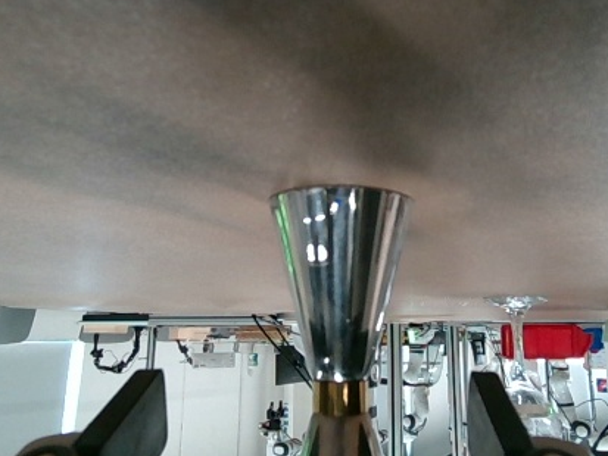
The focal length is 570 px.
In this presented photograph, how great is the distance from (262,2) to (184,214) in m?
0.125

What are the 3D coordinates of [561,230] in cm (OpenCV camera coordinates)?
(9.3, 0.1, 19.9)

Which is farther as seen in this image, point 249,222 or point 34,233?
point 34,233

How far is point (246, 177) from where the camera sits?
13.7 cm

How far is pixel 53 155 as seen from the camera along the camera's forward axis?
0.404ft

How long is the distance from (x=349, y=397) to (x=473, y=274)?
0.229 meters

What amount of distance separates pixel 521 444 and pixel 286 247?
0.075m

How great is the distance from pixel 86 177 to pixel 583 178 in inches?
4.71

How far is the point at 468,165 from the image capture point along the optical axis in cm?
12.4

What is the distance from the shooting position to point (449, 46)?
0.072 metres

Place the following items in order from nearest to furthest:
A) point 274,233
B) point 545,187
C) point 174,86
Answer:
point 174,86 < point 545,187 < point 274,233

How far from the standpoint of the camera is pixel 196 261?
0.297m

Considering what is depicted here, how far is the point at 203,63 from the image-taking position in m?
0.080

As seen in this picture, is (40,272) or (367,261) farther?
(40,272)

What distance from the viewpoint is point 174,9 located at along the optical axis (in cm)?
6.6

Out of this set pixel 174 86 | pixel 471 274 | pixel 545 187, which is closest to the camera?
pixel 174 86

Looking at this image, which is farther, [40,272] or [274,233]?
[40,272]

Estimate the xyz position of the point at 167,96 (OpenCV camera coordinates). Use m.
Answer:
(-0.021, -0.021, 0.091)

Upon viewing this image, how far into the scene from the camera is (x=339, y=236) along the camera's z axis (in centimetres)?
14.4

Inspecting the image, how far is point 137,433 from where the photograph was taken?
140 mm

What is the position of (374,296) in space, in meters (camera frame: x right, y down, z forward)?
(0.019, 0.018, 0.150)
